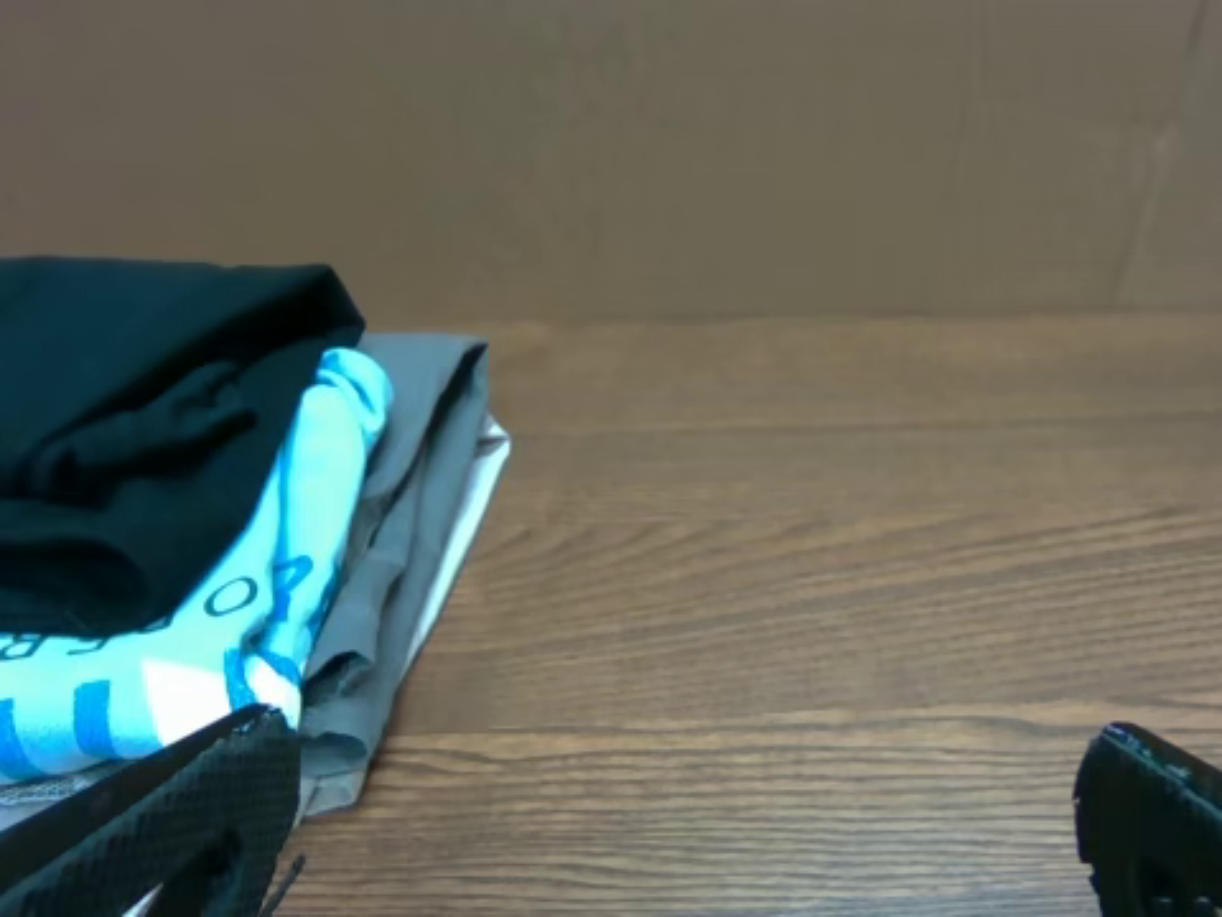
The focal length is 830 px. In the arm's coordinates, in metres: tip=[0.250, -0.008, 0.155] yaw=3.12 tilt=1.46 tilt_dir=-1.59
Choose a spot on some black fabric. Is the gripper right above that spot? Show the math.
Black fabric: at (95, 380)
Spot straight below the gripper: below the image
Offset right in the image ≈ -0.198 m
Offset up in the image ≈ 0.179 m
Image right, in the arm's axes = (cos(yaw), sin(yaw)) = (cos(3.12), sin(3.12)) = (-1.000, 0.022)
Image up, in the arm's axes = (-sin(yaw), cos(yaw)) = (-0.022, -1.000)
Move = offset right · image right + offset up · image up = -0.198 · (-1.000, 0.022) + 0.179 · (-0.022, -1.000) = (0.194, -0.183) m
Goal = tip + move = (0.250, -0.008) + (0.194, -0.183) = (0.444, -0.191) m
Length of the move = √(0.194² + (-0.183)²) = 0.267 m
Lined up (within 0.02 m)? 0.267 ≥ 0.02, so no
